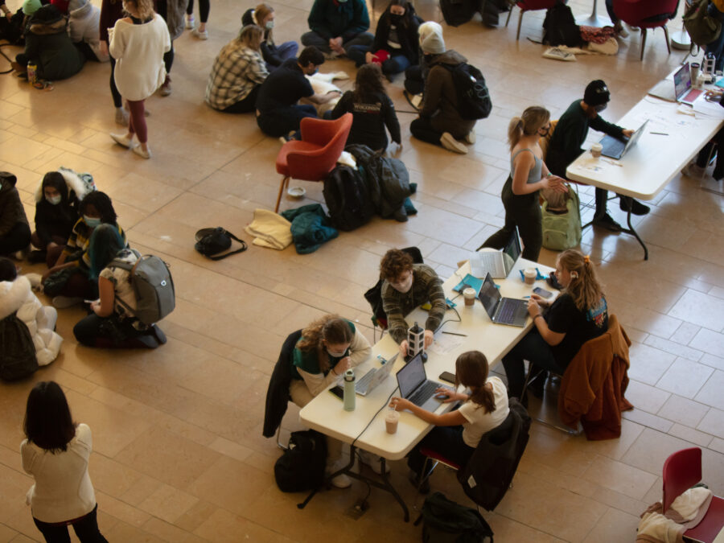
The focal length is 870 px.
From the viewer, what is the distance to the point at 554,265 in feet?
23.2

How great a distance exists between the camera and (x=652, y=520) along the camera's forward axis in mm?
4598

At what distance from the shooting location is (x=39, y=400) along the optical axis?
3.95 metres

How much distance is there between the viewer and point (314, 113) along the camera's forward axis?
881 centimetres

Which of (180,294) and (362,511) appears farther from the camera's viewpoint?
(180,294)

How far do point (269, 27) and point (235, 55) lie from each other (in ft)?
2.17

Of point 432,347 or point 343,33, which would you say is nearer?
point 432,347

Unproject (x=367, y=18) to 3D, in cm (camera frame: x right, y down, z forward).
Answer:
(6, -303, 1039)

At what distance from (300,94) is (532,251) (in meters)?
3.18

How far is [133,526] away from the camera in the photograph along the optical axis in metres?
4.97

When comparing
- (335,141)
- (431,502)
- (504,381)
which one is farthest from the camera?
(335,141)

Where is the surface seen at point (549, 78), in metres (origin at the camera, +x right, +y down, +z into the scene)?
(2.12, -2.18, 9.79)

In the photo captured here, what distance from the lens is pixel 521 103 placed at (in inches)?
367

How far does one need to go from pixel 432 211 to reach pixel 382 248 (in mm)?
726

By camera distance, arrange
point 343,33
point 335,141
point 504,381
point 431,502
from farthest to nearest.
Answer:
point 343,33, point 335,141, point 504,381, point 431,502

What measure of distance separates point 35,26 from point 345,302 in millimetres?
5290

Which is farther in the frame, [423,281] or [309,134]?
[309,134]

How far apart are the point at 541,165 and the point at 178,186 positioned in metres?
3.50

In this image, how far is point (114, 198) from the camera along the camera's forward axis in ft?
25.8

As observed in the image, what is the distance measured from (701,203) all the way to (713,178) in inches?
20.1

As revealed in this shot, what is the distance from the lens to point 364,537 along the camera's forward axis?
4914mm

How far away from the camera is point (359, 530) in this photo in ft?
16.3

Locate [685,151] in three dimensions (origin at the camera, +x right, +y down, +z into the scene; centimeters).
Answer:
(272, -101, 729)
